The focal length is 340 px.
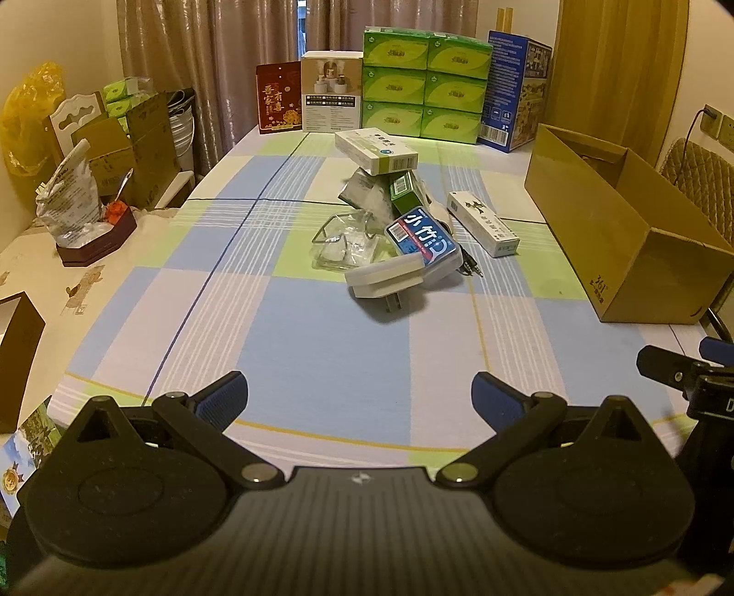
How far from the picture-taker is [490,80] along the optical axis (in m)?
0.595

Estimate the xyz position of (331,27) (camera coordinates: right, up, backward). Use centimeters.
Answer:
(-12.5, 116.8, -118.0)

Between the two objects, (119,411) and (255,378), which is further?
(255,378)

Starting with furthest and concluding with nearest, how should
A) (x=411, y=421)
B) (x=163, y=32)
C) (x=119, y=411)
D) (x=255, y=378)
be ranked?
(x=163, y=32), (x=255, y=378), (x=411, y=421), (x=119, y=411)

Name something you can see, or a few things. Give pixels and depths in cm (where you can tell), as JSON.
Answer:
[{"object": "white-and-green carton", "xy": [376, 151], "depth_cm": 40.9}, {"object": "open cardboard box", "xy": [642, 257], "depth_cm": 25.2}, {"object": "checked tablecloth", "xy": [321, 339], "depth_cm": 29.8}, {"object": "black audio cable", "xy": [470, 266]}, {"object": "green box", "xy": [406, 190], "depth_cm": 40.2}, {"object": "blue-labelled clear case", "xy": [425, 243]}]

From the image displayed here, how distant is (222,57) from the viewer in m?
1.244

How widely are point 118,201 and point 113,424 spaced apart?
3.826 ft

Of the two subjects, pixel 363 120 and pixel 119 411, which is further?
pixel 363 120

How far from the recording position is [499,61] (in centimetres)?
55.5

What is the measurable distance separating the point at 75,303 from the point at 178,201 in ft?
2.364

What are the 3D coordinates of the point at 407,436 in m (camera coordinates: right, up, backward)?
(0.035, -0.106, -0.233)

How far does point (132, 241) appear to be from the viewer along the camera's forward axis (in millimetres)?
855

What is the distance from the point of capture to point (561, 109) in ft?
2.314

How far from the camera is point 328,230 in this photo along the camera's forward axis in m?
0.388

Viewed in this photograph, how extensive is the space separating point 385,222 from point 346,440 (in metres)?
0.274

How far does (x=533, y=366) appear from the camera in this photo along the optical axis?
0.278 metres

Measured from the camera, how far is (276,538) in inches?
1.68

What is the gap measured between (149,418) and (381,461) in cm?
18.0
